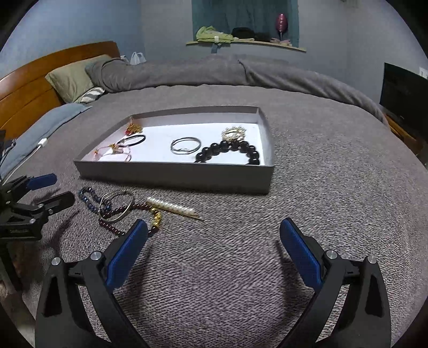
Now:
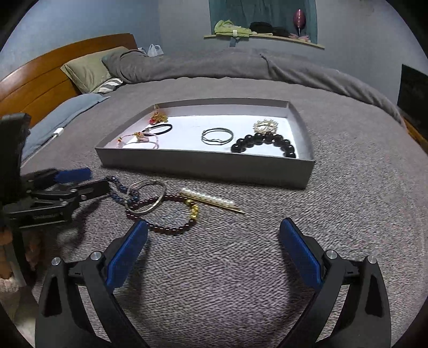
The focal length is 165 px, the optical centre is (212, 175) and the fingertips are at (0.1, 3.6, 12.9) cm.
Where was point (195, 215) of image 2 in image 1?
[157, 222]
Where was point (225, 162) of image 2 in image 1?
[188, 171]
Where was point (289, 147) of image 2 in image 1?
[254, 153]
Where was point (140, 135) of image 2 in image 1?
[115, 146]
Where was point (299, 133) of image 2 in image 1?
[266, 139]
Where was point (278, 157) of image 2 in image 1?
[238, 164]
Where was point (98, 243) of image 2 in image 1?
[75, 249]
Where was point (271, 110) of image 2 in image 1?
[242, 117]
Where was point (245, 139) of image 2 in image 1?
[211, 147]
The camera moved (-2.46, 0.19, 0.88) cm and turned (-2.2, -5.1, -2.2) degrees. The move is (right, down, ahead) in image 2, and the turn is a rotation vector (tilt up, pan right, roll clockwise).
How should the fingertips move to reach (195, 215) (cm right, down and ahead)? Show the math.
In image 1: (157, 222)
Lens distortion: too large to triangulate
Depth ≈ 13.9 cm
Right of the camera = (x − centre x) × depth ÷ focal length = (195 − 212) × 13.9 ÷ 165 = -1.4 cm
Down from the camera = (y − centre y) × depth ÷ focal length = (215 − 175) × 13.9 ÷ 165 = 3.4 cm
From the fingertips = (right, down, depth) − fingertips = (-1.4, 3.4, 13.9) − (0.1, 3.6, 12.9) = (-1.5, -0.2, 1.0) cm
If I closed now, would that point be between the fingertips? maybe
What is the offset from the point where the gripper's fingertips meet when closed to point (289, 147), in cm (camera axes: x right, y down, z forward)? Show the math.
In image 1: (254, 153)
Lens distortion: too large to triangulate
Depth ≈ 18.9 cm
Right of the camera ≈ 9.6 cm
Down from the camera ≈ -3.4 cm
From the fingertips = (right, down, depth) − fingertips = (9.6, -3.4, 18.9) − (0.1, 3.6, 12.9) = (9.5, -7.0, 6.0) cm
If I closed now, would that point be between the fingertips? no
